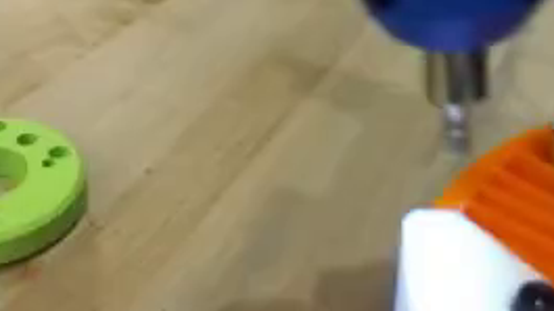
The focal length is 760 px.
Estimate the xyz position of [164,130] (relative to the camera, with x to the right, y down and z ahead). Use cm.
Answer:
(-6.3, -1.5, 44.7)

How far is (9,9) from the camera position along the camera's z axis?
531 mm

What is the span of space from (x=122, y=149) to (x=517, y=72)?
0.278 metres

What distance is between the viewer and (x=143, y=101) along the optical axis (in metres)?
0.466

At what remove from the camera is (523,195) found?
0.140 m

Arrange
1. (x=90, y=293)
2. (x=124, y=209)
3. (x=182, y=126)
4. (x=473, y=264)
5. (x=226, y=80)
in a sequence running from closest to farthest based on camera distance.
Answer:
(x=473, y=264), (x=90, y=293), (x=124, y=209), (x=182, y=126), (x=226, y=80)

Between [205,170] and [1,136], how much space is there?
103 mm

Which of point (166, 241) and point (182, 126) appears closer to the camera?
point (166, 241)

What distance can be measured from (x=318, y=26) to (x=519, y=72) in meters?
0.148

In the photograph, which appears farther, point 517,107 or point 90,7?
point 90,7

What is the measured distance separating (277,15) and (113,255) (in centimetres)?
24.9

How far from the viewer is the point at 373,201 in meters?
0.414

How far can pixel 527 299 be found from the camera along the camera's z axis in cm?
11.0

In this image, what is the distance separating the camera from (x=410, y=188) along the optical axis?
0.424m

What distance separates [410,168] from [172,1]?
0.228m

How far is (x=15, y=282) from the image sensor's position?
35.7 centimetres

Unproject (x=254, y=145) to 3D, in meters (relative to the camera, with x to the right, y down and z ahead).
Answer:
(-0.012, -0.006, 0.443)

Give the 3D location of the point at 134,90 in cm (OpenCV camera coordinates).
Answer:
(-8.4, -3.9, 47.3)

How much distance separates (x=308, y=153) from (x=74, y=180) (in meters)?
0.130

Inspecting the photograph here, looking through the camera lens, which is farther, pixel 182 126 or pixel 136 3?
pixel 136 3

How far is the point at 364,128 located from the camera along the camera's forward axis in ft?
1.521

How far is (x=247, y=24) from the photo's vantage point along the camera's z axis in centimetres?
54.3

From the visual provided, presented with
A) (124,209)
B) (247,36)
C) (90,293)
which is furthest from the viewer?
(247,36)
